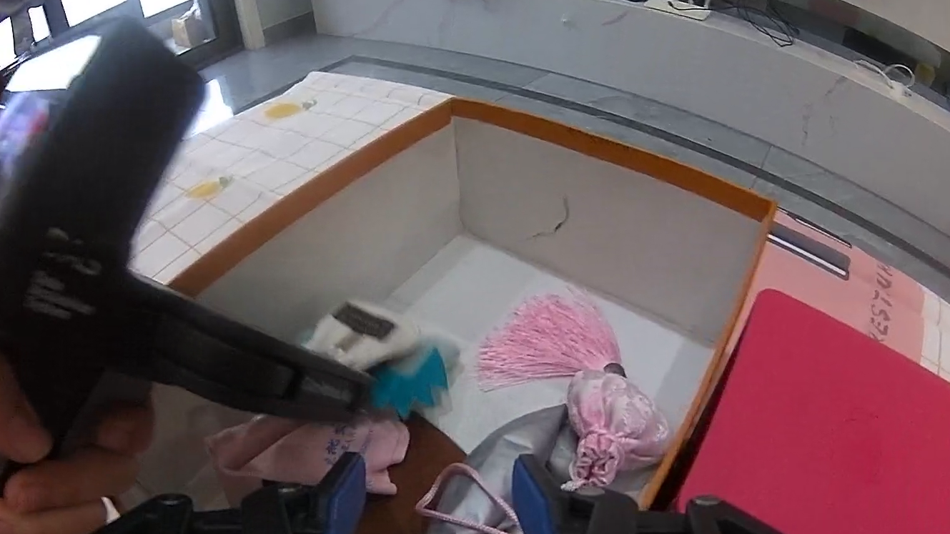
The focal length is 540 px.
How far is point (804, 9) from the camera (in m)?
1.11
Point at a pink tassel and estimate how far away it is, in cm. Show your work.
Location: (554, 335)
Endpoints: (479, 350), (609, 326)
Apparent size = sqrt((609 - 479)**2 + (350 - 326)**2) = 132 px
Actual size ~ 8.2 cm
Depth = focal length * actual size / apparent size = 540 * 8.2 / 132 = 33.5 cm
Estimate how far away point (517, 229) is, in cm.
35.3
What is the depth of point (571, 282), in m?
0.35
